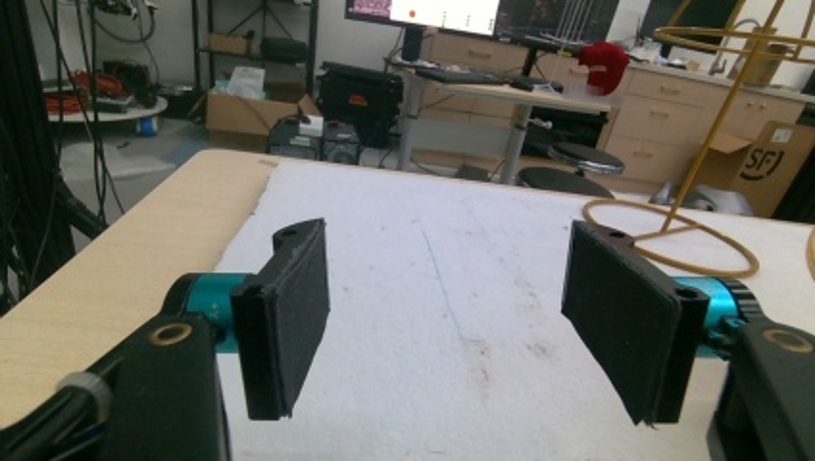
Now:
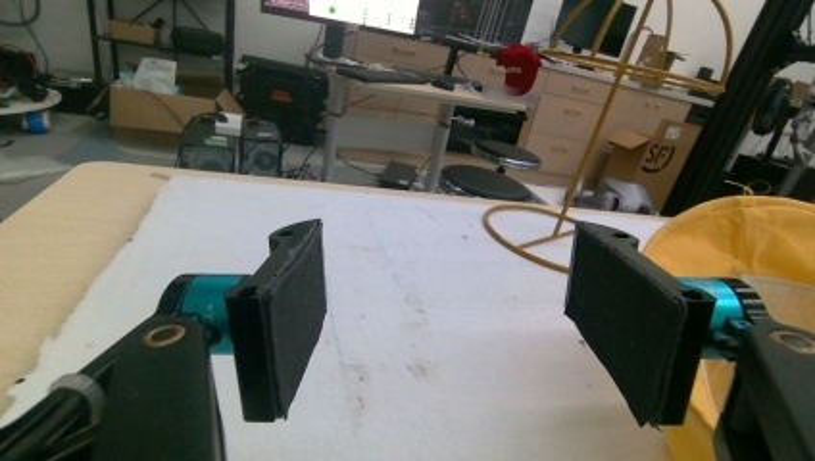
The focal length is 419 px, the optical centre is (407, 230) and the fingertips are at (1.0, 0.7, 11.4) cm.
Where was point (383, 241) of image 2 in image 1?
[484, 226]
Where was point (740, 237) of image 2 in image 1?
out of view
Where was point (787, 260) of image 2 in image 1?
out of view
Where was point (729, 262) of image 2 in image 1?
out of view
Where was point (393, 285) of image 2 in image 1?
[500, 268]
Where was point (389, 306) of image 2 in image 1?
[499, 287]
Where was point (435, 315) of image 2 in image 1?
[547, 299]
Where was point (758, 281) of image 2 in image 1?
out of view
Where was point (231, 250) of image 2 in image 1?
[342, 228]
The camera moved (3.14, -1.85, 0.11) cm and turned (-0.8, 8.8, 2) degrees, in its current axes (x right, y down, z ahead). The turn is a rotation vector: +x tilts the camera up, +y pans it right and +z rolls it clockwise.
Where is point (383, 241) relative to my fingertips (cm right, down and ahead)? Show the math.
Same point in image 1: (484, 226)
Lens distortion: small
Corrected for the turn = (484, 226) rotated by (0.8, -8.8, -2) degrees = (419, 219)
Disparity in x = 419 − 383 = 36 px
Pixels from centre = 419 − 407 = 12 px
Depth = (focal length × move right − pixels from centre × move ahead) / disparity = (419 × 3.14 − 12 × 0.11) / 36 = (1315.66 − 1.32) / 36 = 1314.34 / 36 = 36.5 cm
Right of the camera = (x − centre x) × depth / focal length = (383 − 407) × 36.5 / 419 = -2.1 cm
Down from the camera = (y − centre y) × depth / focal length = (241 − 230) × 36.5 / 419 = 1.0 cm
Offset = (right, down, depth) − fingertips = (-2.1, 1.0, 36.5) − (1.0, 0.7, 11.4) = (-3.1, 0.3, 25.1) cm
Would closing now pinch that exact spot? no
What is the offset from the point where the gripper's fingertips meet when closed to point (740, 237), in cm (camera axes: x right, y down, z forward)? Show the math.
Same point in image 1: out of view, so can't triangulate
Estimated depth ≈ 22.3 cm
Right of the camera ≈ 18.0 cm
Down from the camera ≈ 0.4 cm
Offset = (right, down, depth) − fingertips = (18.0, 0.4, 22.3) − (1.0, 0.7, 11.4) = (17.0, -0.3, 10.9) cm
Would closing now pinch that exact spot? no
